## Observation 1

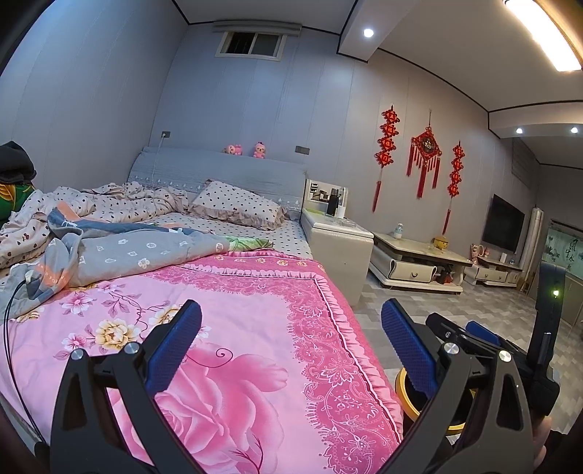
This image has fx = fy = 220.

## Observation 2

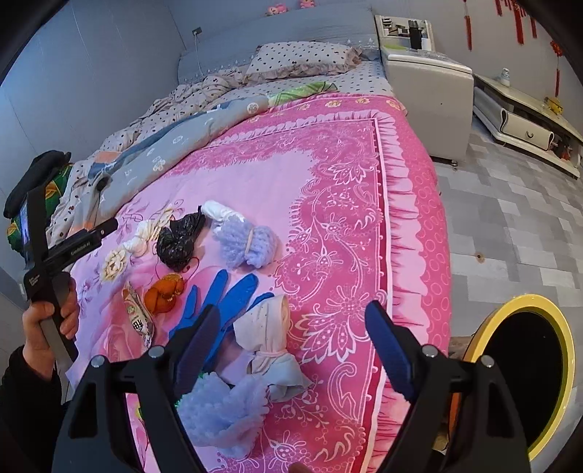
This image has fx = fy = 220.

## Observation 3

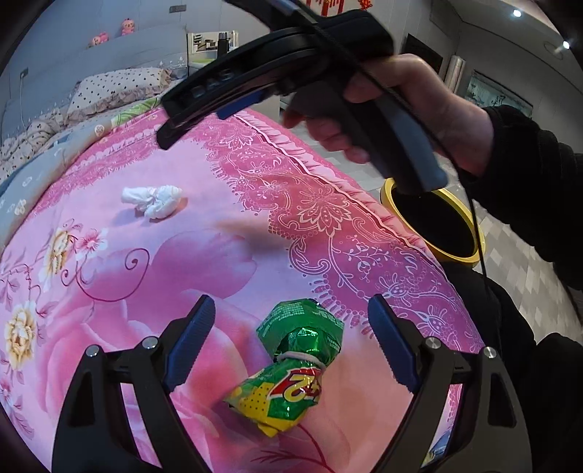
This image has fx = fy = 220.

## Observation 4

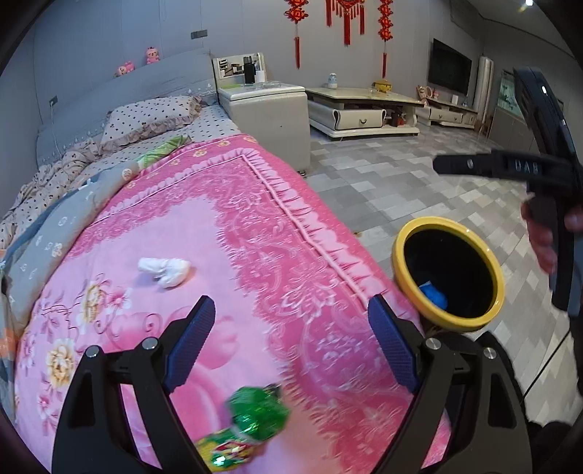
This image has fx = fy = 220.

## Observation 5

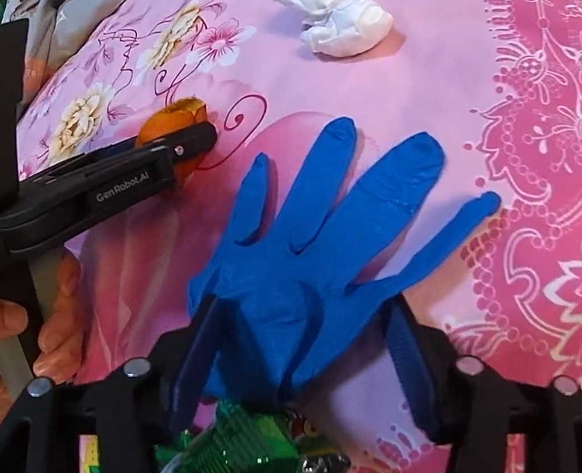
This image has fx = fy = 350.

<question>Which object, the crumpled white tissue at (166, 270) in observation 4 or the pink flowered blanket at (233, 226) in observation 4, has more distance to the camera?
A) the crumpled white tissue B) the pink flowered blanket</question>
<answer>B</answer>
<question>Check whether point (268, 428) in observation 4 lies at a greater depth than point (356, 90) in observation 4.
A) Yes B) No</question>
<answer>B</answer>
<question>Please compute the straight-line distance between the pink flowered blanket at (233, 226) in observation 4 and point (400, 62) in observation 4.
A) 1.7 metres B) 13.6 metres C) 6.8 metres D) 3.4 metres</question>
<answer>D</answer>
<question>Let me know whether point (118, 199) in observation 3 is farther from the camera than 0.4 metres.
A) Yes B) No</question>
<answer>B</answer>
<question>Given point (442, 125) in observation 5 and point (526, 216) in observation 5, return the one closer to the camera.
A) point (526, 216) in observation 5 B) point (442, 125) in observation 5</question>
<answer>A</answer>
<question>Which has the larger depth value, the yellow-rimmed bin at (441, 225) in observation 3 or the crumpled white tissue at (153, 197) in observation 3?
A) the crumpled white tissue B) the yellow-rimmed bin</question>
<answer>B</answer>
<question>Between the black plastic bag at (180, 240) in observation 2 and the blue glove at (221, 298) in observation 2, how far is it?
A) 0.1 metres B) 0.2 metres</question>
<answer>A</answer>
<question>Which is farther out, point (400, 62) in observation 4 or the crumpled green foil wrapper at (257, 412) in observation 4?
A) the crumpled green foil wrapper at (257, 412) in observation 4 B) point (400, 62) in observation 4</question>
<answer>B</answer>
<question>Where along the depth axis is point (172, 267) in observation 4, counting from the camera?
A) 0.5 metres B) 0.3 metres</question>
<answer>B</answer>
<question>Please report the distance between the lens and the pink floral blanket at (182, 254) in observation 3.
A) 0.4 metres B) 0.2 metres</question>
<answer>B</answer>
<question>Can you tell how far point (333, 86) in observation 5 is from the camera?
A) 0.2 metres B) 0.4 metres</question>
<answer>A</answer>
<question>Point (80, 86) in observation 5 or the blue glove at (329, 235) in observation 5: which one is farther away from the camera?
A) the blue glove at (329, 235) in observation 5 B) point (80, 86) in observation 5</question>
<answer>B</answer>
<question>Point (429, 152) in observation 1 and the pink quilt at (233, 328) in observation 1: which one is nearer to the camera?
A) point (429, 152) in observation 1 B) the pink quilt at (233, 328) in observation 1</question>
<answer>B</answer>
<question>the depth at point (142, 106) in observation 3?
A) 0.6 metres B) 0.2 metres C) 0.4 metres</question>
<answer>A</answer>
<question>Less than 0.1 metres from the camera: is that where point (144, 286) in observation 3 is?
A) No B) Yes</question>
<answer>A</answer>
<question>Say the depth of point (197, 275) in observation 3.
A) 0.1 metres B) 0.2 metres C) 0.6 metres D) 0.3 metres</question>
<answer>B</answer>
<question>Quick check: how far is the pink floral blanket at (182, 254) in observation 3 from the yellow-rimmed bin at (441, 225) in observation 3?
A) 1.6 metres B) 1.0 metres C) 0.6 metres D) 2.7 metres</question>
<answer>C</answer>
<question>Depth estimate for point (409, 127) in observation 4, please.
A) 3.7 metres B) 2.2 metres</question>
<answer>B</answer>
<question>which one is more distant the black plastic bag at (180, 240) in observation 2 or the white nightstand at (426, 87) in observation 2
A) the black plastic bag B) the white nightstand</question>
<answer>B</answer>
